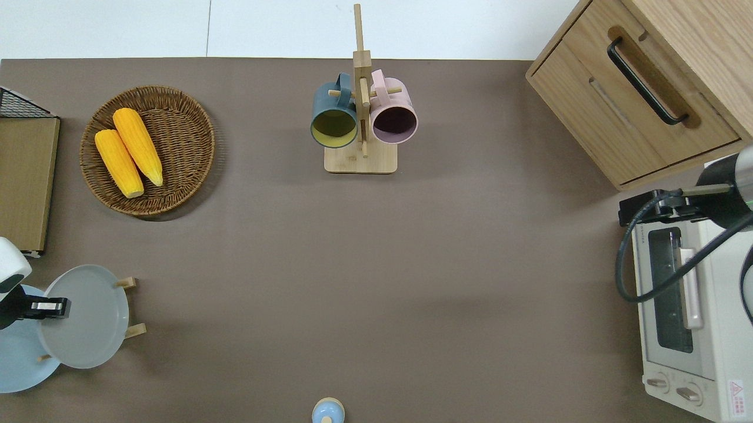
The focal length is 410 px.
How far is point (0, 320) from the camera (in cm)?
55.2
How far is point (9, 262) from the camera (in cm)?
52.4
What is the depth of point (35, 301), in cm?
59.9
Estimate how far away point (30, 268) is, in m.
0.537
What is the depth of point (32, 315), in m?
0.618
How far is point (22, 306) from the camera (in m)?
0.576
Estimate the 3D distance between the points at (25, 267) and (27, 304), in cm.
9.4
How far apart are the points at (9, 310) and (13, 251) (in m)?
0.090
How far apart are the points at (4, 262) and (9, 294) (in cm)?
6.5
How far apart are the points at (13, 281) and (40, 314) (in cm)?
14.4
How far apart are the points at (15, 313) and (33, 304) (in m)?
0.032
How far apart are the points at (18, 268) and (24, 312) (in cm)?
10.8
